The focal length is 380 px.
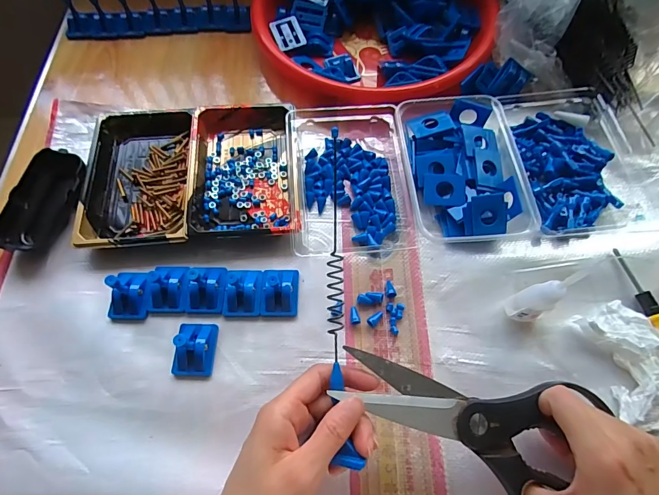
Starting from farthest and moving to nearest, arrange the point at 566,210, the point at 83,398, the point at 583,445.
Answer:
the point at 566,210
the point at 83,398
the point at 583,445

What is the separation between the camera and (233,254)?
0.381 metres

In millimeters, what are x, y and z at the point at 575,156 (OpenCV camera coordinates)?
(261, -96, 406)

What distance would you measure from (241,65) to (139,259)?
28.1cm

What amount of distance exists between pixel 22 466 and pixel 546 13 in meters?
0.659

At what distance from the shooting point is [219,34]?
51.7 cm

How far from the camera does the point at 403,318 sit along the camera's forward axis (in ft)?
1.151

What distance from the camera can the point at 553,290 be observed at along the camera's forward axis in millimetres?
299

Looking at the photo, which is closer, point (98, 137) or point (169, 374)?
point (169, 374)

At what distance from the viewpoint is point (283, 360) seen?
33.5cm

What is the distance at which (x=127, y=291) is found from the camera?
1.144ft

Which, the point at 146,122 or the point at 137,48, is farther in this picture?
the point at 137,48

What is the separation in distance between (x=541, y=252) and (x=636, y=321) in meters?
0.095

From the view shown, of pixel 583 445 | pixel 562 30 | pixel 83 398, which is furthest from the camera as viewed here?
pixel 562 30

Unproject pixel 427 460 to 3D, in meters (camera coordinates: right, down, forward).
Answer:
(0.078, 0.169, 0.304)

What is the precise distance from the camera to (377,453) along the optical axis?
304 mm

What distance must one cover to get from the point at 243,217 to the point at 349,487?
25.8 cm

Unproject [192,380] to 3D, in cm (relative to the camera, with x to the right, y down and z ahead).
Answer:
(-11.8, 11.4, 33.0)

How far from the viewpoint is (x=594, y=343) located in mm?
336

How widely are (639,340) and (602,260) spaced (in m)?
0.081

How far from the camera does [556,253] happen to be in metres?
0.379

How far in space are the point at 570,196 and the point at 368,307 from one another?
24.5cm

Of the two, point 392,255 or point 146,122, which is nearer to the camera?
point 392,255
